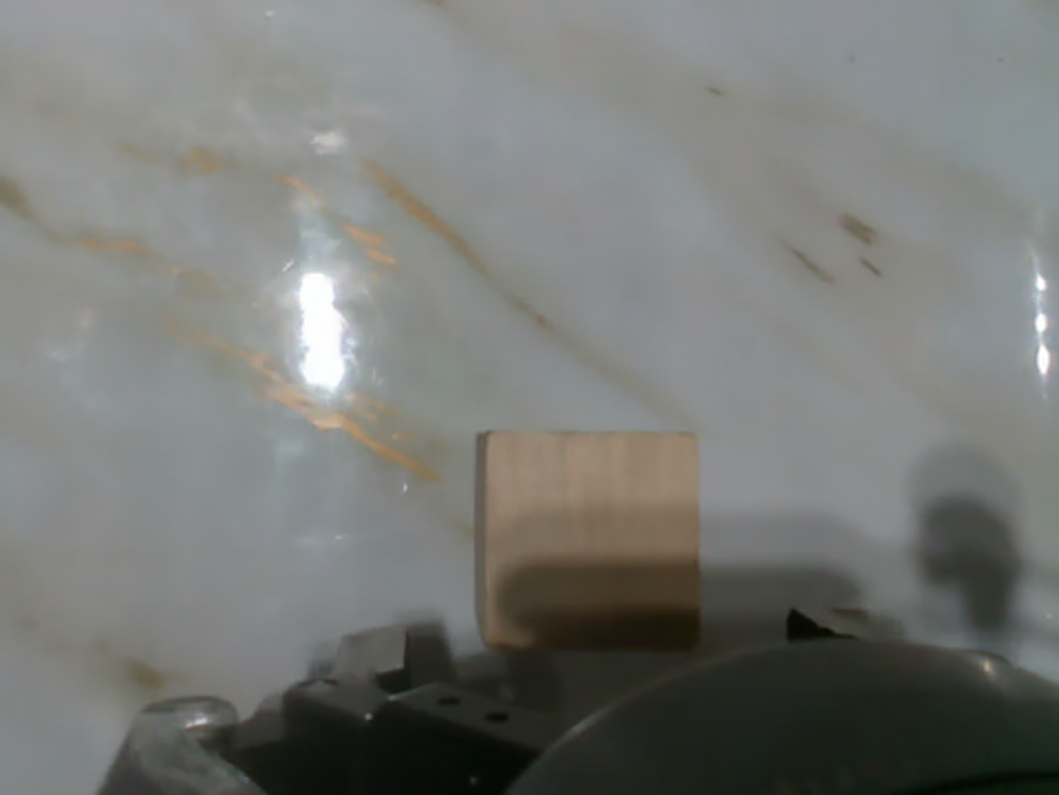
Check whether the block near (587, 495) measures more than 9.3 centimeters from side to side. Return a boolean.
false
